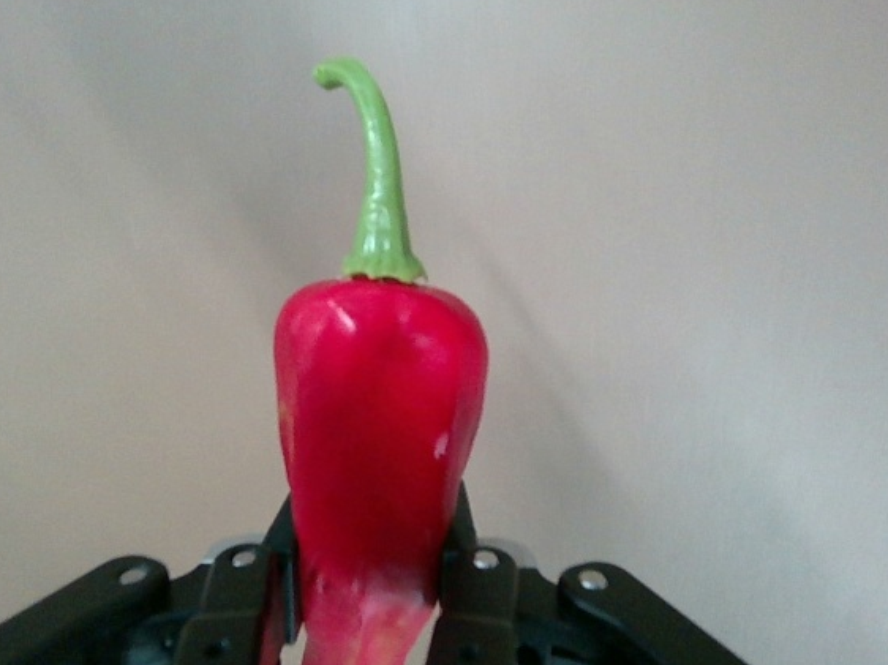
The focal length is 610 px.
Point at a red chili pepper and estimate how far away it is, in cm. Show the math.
Pixel: (378, 349)
Edge pixels: (275, 368), (485, 368)
Size in the image = 485 - 275 = 210 px
Real size ≈ 4.0 cm
Depth = focal length * real size / size in the image = 610 * 4.0 / 210 = 11.6 cm
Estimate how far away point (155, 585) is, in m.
0.11
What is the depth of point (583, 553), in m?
0.31
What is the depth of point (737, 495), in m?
0.29
